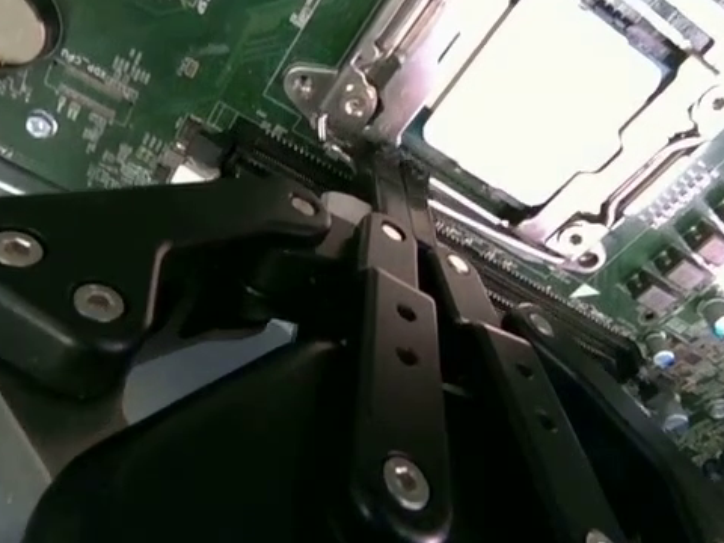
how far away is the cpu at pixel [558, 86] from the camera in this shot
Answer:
Roughly 133 millimetres.
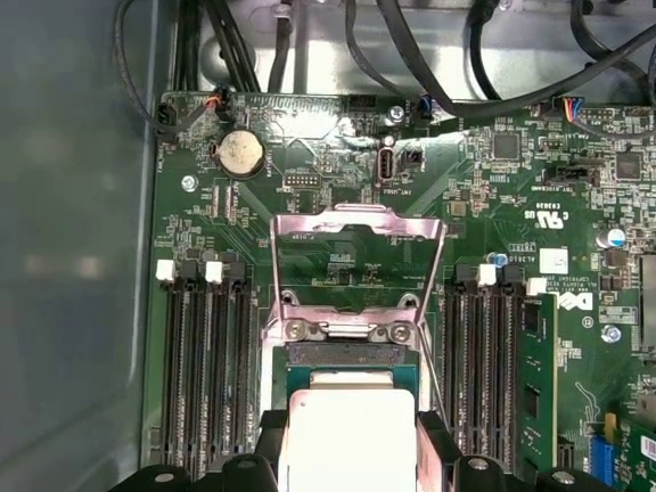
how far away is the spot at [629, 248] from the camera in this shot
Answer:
Roughly 208 millimetres.
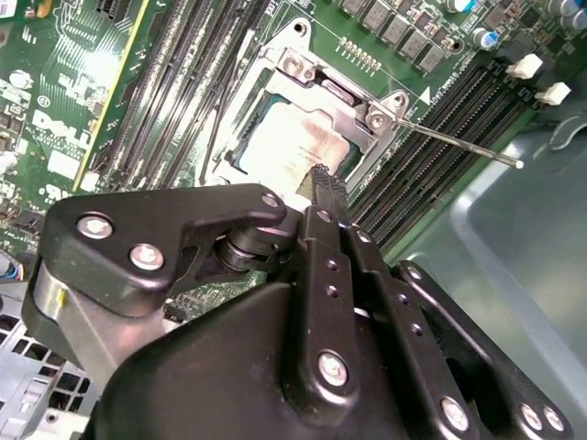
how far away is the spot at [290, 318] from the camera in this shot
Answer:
Roughly 77 millimetres.
